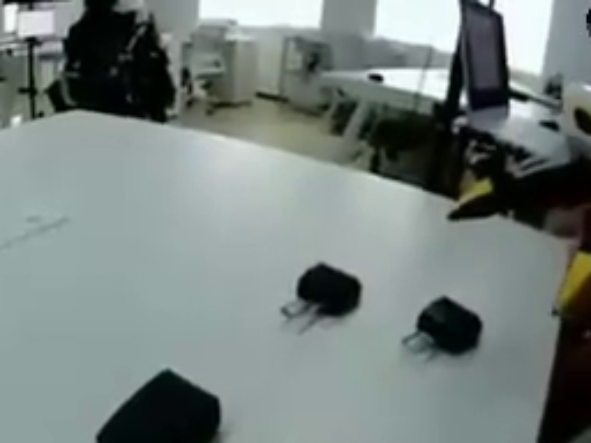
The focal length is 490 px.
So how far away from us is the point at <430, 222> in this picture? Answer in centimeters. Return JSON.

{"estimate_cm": 66.7}

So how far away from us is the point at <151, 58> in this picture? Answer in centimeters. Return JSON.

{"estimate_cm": 273.8}

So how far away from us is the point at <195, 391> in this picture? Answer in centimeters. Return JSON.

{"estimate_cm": 29.5}

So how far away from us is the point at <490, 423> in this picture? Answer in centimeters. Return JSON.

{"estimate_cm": 32.9}

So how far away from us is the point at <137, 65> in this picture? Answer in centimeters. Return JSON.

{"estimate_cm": 264.9}

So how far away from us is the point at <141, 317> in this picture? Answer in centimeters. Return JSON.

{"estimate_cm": 41.0}

